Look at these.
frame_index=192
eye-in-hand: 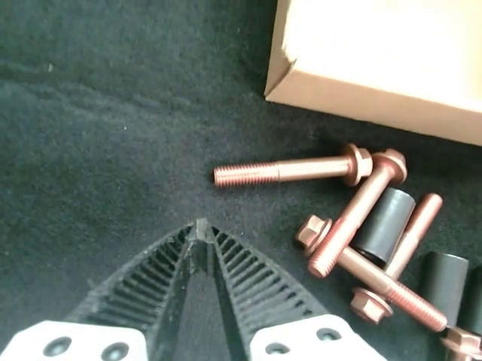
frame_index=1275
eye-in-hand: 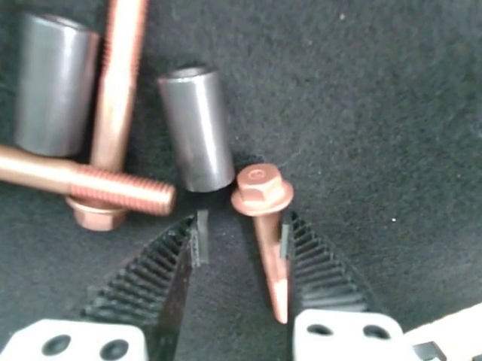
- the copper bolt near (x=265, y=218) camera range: 0.12 metres
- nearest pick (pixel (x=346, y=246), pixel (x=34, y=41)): pixel (x=34, y=41)
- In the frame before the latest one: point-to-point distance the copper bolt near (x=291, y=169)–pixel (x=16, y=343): 0.11 metres
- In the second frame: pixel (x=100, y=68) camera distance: 0.10 metres
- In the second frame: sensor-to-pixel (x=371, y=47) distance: 0.10 metres
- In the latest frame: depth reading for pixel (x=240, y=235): 0.13 metres
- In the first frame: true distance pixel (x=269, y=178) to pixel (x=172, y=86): 0.06 metres
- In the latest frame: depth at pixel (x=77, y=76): 0.09 metres
